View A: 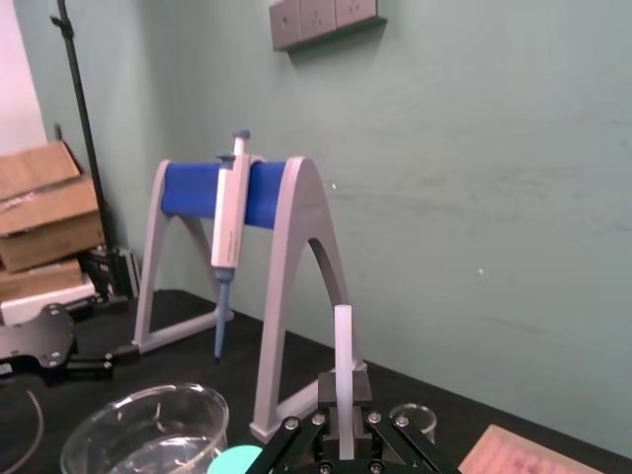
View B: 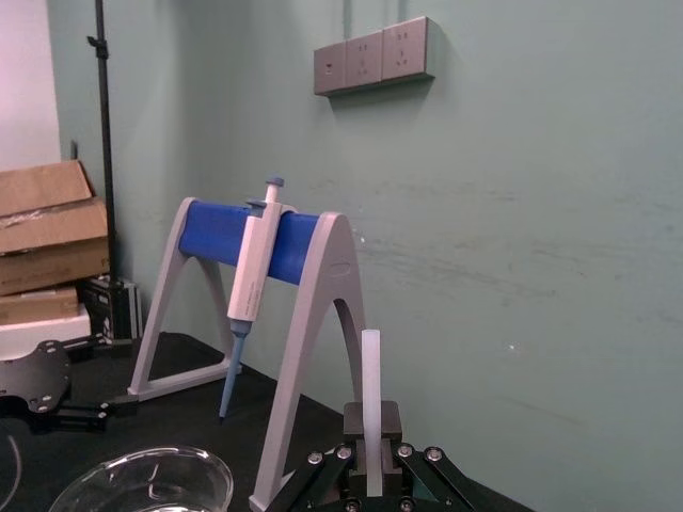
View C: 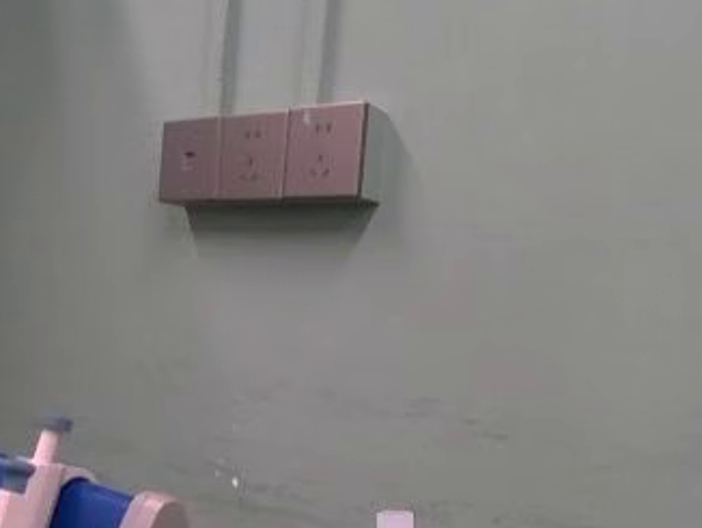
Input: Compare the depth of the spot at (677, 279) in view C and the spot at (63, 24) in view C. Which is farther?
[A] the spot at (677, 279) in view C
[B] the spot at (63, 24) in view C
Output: B
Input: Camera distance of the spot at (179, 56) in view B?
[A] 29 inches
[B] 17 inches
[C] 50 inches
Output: C
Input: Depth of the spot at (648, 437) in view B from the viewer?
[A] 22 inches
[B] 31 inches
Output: A
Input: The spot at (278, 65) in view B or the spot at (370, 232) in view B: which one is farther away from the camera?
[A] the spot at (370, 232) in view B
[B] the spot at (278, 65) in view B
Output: B
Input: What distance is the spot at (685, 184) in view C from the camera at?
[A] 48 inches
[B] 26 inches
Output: B
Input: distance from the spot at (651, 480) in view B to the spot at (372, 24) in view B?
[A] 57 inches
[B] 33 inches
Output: B
